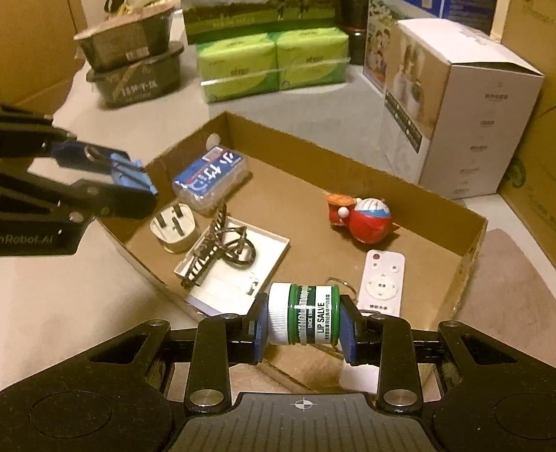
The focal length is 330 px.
> What's the z-distance of the spot at (247, 234) from the camera? Use cm. A rough figure will do.
35 cm
> If I drew a straight line from the spot at (247, 234) to the spot at (442, 358), how long would it be? Use cm. A rough figure will do.
29 cm
> How far into the scene is the spot at (283, 180), counting from the camera? Use cm. A rough figure will do.
40 cm
> At what distance from the camera does the spot at (442, 358) appear? Use cm. A rough figure will do.
8 cm
> Now find how far the spot at (175, 14) is from the spot at (302, 85). Use cm. A rough figure will do.
34 cm
> i need the depth for the spot at (524, 159)
Use cm. A rough figure will do.
31 cm
